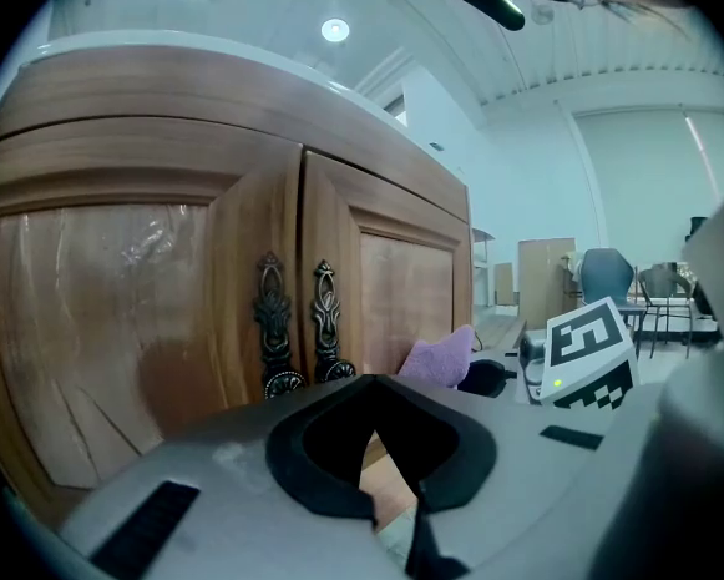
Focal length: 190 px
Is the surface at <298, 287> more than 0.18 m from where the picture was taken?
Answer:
no
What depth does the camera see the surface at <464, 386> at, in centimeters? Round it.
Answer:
18 cm from the camera.
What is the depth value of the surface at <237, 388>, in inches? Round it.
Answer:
About 4 in from the camera.
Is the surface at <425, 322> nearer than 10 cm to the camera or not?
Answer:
no
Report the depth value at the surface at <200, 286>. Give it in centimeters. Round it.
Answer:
8 cm or so.
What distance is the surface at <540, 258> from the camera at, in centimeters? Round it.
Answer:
The camera is 141 cm from the surface at <540, 258>.
